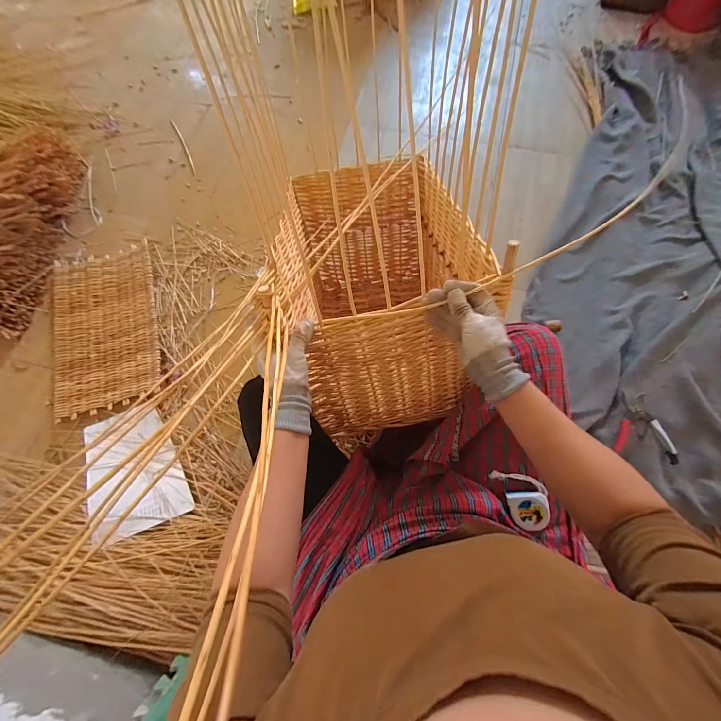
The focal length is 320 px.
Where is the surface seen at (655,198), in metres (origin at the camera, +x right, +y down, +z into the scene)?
(0.978, -0.537, 1.060)

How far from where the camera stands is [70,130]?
126.3cm

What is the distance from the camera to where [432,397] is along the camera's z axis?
0.62m

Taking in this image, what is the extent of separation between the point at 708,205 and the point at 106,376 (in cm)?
188.6

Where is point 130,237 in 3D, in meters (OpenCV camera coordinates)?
(-0.799, -0.427, 1.135)

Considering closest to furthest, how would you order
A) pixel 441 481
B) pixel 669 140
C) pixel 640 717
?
pixel 640 717, pixel 441 481, pixel 669 140

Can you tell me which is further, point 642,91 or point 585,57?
point 585,57

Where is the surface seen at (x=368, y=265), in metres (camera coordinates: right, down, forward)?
(0.026, -0.295, 1.000)

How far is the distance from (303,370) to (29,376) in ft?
3.71

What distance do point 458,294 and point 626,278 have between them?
86.6 cm

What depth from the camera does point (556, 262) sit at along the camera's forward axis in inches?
41.11

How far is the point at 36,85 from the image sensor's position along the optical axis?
1338 mm

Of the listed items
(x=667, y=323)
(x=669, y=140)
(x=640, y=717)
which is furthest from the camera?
(x=669, y=140)

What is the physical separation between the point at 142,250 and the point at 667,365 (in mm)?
1617

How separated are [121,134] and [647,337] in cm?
195.6

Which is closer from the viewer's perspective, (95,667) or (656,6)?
(95,667)

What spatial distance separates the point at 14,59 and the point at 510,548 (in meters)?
2.40

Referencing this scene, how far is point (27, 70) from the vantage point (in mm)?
1364

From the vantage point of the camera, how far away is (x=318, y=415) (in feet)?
2.03

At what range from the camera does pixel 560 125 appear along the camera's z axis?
1.19 meters

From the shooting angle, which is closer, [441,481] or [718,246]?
[441,481]

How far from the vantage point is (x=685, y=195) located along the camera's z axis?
1.02 m

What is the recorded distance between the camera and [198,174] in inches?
47.71
